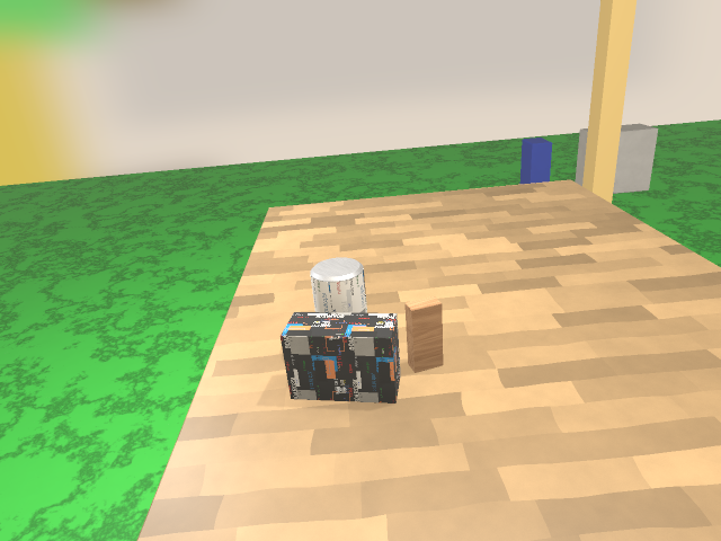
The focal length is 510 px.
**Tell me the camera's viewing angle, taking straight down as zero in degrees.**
Roughly 66°.

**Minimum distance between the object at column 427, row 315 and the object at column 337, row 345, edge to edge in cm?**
Roughly 1.7 cm.

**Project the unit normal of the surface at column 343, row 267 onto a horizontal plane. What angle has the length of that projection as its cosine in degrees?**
Roughly 90°.

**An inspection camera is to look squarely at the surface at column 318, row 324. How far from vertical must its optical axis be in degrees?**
Roughly 0°.

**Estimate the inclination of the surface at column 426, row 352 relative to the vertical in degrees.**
Roughly 0°.

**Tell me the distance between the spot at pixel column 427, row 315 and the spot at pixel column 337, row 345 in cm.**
Roughly 11.5 cm.

